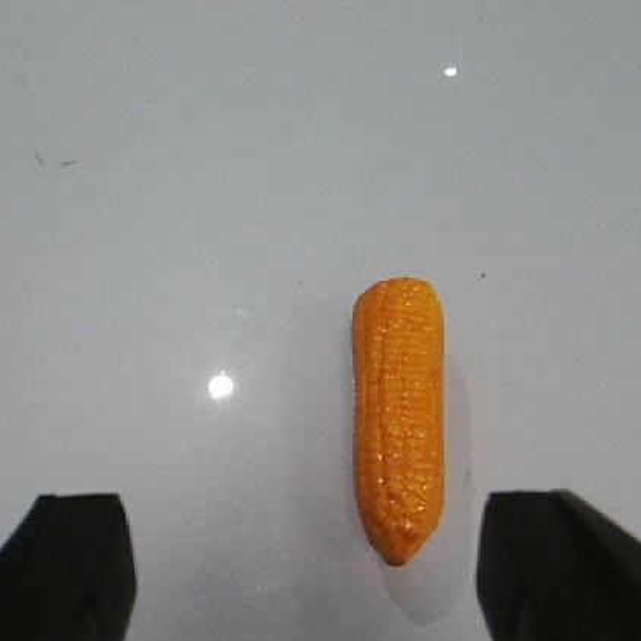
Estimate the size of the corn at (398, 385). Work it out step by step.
Physical size: about 13.0 cm
Edges: (398, 278), (398, 563)
Size in pixels = 563 - 278 = 285 px
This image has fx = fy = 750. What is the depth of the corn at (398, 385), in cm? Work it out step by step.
Distance from the camera = focal length * physical size / size in pixels = 750 * 13.0 / 285 = 34.2 cm
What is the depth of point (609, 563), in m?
0.090
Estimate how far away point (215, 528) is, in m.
0.344
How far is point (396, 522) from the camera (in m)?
0.300
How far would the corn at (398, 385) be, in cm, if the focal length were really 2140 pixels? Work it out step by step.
Distance from the camera = focal length * physical size / size in pixels = 2140 * 13.0 / 285 = 97.6 cm
